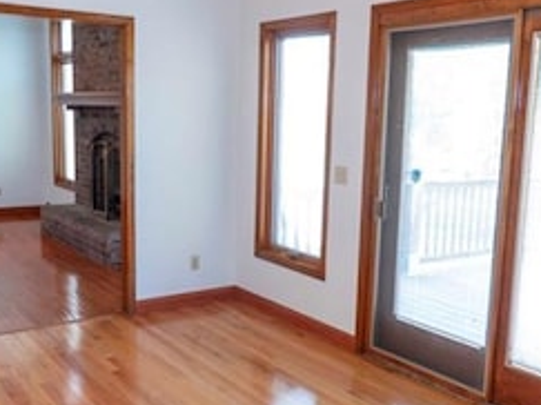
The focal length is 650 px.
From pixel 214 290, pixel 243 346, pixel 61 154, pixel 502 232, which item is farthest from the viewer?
pixel 61 154

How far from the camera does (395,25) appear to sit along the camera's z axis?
3811mm

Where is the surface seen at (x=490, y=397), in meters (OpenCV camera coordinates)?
(1.15, 1.03, 3.41)

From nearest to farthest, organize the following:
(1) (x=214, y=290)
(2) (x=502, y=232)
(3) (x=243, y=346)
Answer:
1. (2) (x=502, y=232)
2. (3) (x=243, y=346)
3. (1) (x=214, y=290)

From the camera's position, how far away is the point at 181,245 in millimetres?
5039

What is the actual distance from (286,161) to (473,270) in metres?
1.80

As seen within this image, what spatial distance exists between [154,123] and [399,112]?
184 cm

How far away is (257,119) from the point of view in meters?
5.02

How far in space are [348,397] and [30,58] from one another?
6909 millimetres

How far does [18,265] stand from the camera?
20.4 ft

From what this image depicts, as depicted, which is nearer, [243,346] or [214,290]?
[243,346]

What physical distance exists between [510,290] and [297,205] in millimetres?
1851

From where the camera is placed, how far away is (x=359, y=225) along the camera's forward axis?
4127 mm

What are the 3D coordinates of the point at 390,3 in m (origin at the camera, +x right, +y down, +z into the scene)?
(0.69, -1.13, 3.83)

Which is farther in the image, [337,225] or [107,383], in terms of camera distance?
[337,225]

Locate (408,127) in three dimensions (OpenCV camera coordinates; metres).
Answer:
(0.81, -0.43, 3.89)

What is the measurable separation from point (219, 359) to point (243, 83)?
7.26 ft

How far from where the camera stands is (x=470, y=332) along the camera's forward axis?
140 inches

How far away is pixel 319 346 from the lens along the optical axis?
14.2ft

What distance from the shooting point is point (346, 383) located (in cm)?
373

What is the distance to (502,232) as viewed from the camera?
3.34 m

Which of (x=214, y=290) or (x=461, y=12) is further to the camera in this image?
(x=214, y=290)

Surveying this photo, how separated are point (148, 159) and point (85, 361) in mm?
1581
